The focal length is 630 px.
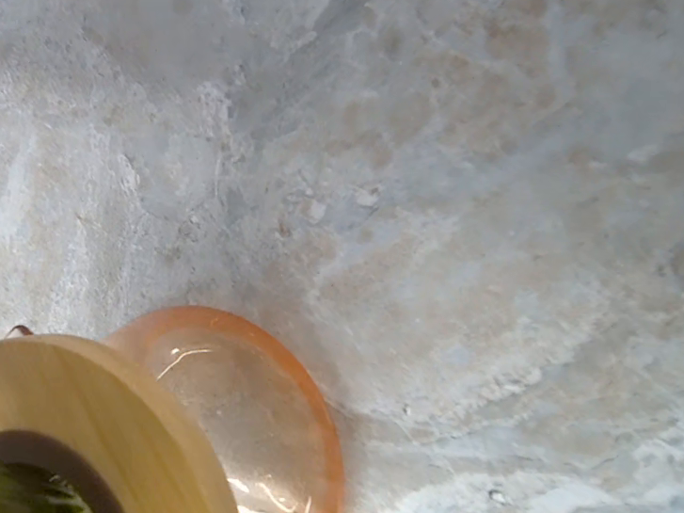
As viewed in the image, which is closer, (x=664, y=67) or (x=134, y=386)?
(x=134, y=386)

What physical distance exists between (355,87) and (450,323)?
7.5 cm

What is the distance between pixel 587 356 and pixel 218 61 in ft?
0.471

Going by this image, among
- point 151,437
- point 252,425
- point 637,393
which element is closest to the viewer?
point 151,437

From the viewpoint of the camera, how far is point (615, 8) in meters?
0.203

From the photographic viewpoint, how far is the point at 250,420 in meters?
0.222

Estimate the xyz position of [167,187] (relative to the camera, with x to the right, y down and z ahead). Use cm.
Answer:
(-6.5, -2.4, 23.2)

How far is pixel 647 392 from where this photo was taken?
0.657ft

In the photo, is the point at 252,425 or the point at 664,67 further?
the point at 252,425

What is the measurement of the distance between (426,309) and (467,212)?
2.9 centimetres

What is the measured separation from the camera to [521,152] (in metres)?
0.208

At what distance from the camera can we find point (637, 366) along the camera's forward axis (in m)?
0.201

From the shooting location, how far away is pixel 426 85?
21.3 centimetres

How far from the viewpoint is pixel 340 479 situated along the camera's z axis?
216 mm

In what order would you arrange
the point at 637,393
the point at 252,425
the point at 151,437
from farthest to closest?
the point at 252,425
the point at 637,393
the point at 151,437

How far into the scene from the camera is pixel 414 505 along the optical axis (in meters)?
0.212

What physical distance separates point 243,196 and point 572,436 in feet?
0.395

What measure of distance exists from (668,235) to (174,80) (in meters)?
0.155

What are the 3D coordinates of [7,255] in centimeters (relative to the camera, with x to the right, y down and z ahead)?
(-14.4, -0.2, 24.9)

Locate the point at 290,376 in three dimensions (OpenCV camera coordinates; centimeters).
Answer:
(-1.9, 3.8, 21.8)

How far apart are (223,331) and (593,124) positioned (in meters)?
0.119

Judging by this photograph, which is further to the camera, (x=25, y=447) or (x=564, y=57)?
(x=564, y=57)

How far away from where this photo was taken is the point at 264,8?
0.736ft
